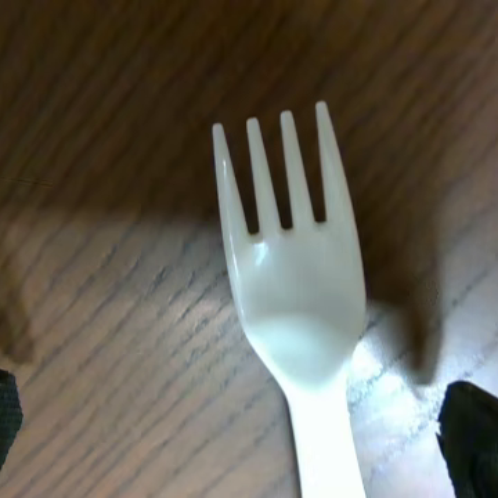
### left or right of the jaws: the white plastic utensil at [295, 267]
Right

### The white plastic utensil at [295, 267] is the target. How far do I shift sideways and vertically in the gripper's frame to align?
Right 1.4 cm / up 3.2 cm

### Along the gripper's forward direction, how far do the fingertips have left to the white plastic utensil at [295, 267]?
Approx. 0.5 cm

